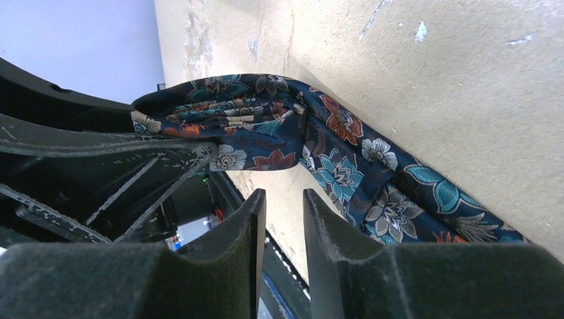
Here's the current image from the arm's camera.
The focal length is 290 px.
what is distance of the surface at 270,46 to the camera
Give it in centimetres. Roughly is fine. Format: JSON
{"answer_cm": 22}
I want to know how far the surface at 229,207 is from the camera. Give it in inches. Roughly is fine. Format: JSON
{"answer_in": 15}
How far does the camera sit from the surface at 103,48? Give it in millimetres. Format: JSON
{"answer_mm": 482}
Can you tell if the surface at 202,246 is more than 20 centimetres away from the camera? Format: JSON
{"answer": false}
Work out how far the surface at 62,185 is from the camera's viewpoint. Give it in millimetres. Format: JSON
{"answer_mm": 139}
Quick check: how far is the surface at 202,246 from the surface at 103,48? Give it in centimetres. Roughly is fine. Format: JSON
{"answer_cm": 54}
